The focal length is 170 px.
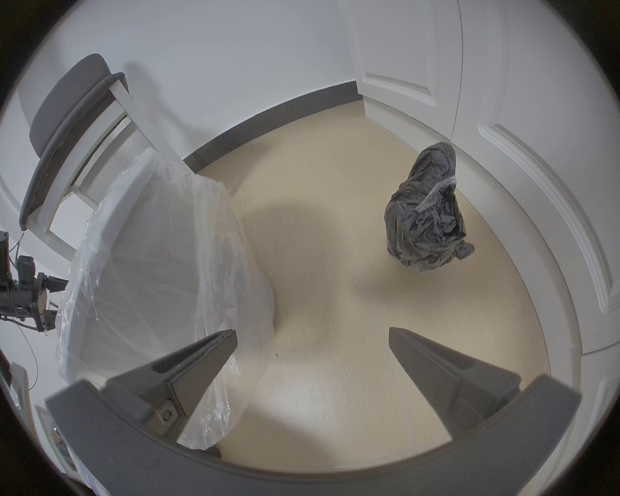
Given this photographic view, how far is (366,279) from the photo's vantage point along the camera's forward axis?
24.2 cm

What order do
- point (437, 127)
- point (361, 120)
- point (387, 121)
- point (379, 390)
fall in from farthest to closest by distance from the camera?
point (361, 120), point (387, 121), point (437, 127), point (379, 390)

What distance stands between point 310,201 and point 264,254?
0.148 meters

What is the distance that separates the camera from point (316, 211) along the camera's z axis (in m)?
0.333

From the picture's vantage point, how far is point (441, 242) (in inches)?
3.58

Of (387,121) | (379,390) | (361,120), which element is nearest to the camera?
(379,390)

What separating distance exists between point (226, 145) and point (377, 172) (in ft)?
2.201

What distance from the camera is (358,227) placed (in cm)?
28.8

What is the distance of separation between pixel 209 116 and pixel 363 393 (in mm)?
944

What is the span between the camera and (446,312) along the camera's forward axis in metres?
0.185

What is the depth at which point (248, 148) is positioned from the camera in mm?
612

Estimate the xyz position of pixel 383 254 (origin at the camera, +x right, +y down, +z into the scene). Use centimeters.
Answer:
(11.6, 0.8, 25.3)

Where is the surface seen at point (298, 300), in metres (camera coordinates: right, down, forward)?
(-0.019, 0.080, 0.257)

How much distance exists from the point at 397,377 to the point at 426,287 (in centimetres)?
13.1

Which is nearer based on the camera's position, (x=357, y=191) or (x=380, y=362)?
(x=380, y=362)

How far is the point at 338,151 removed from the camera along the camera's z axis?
1.369 feet

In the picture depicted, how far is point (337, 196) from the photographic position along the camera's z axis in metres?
0.337

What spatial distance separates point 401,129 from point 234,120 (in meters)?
0.640

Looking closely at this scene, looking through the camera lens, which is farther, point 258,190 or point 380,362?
point 258,190

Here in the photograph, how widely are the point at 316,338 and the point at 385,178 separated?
33.4 centimetres

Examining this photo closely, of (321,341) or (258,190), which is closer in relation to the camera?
(321,341)

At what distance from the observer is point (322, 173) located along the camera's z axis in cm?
38.7

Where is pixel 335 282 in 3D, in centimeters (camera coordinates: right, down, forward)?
(3.9, 5.1, 25.4)
